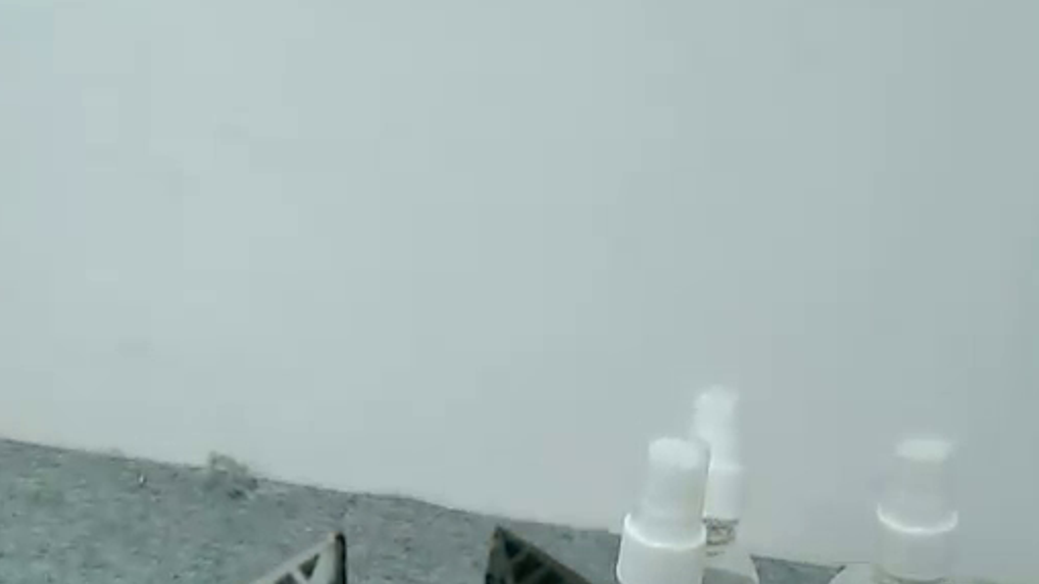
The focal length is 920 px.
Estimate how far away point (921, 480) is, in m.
0.267
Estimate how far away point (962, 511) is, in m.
0.469
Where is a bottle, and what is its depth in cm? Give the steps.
Location: (660, 558)
Endpoints: (617, 560), (703, 555)
Size in pixels = √((703 − 617)² + (560 − 555)²) = 86 px
True size ≈ 2.3 cm
Distance = focal length × true size ÷ size in pixels = 920 × 2.3 ÷ 86 = 24.6 cm
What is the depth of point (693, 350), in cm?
46.3
